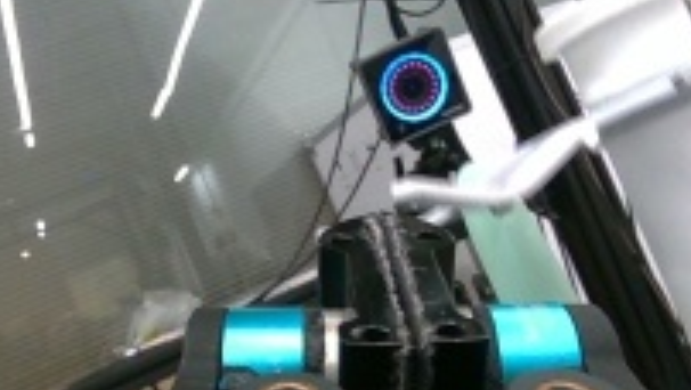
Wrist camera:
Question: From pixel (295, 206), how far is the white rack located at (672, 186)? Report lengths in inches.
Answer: about 103.8 in

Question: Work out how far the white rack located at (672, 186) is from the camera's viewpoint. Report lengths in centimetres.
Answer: about 11.7 cm

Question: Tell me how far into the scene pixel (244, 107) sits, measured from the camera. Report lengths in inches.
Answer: about 107.6 in

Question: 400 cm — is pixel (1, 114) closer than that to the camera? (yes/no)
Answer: yes

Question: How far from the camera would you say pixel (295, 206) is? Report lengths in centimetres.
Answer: about 274.2 cm

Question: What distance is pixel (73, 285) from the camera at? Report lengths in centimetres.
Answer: about 236.7 cm

